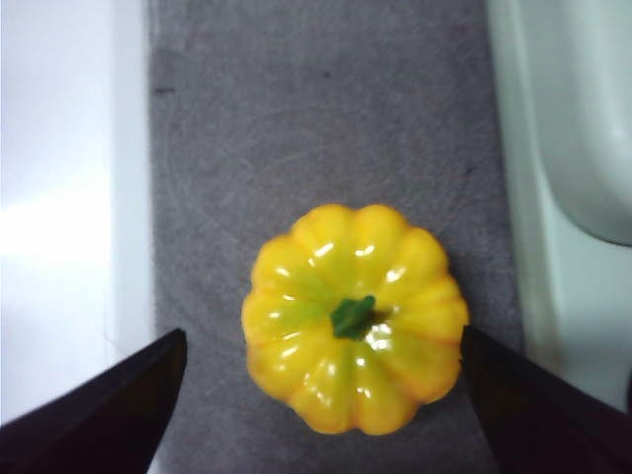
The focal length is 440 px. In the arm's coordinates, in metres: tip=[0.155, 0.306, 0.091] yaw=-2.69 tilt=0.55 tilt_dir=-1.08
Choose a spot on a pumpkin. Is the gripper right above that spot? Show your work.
Pumpkin: pixel (395, 286)
Going straight down, the gripper lands at: (327, 339)
Gap right in the image ~ 0.021 m
Gap up in the image ~ 0.016 m
Image right, in the arm's axes = (cos(yaw), sin(yaw)) = (cos(-2.69), sin(-2.69)) = (-0.900, -0.436)
Image up, in the arm's axes = (-sin(yaw), cos(yaw)) = (0.436, -0.900)
Move = gap right * image right + gap up * image up = 0.021 * (-0.900, -0.436) + 0.016 * (0.436, -0.900) = (-0.012, -0.024) m
Target = tip + move = (0.155, 0.306) + (-0.012, -0.024) = (0.143, 0.282) m
Distance to move = sqrt((-0.012)**2 + (-0.024)**2) = 0.027 m
Lined up (within 0.02 m)? 0.027 >= 0.02, so no
